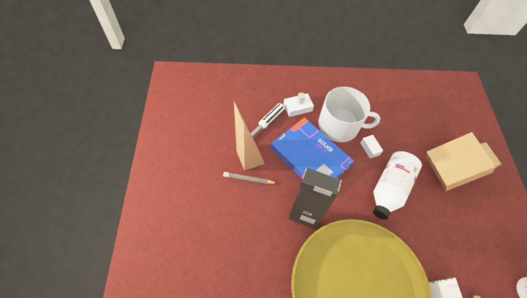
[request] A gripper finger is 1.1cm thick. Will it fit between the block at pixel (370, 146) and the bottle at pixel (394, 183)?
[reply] yes
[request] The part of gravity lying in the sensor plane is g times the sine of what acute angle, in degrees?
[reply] 29
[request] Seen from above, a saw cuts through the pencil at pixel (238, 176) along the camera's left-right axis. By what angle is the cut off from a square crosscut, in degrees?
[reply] 85
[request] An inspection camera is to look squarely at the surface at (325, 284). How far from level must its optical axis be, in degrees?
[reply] 90
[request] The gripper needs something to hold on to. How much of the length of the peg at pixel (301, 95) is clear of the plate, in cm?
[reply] 2.4
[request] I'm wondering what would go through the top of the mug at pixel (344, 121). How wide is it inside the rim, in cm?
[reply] 9.6
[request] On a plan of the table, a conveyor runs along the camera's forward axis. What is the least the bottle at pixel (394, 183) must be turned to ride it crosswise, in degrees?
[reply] 57
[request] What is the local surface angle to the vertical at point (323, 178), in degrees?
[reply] 90
